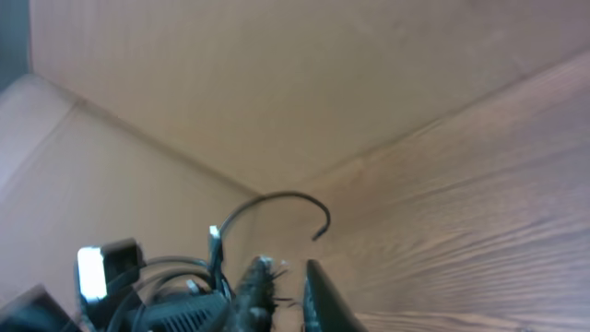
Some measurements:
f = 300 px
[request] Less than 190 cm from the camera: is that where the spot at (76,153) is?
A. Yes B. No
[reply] A.
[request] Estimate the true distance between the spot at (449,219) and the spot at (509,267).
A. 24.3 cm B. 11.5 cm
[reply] B.
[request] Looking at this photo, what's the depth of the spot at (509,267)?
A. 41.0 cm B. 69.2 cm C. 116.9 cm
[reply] A.
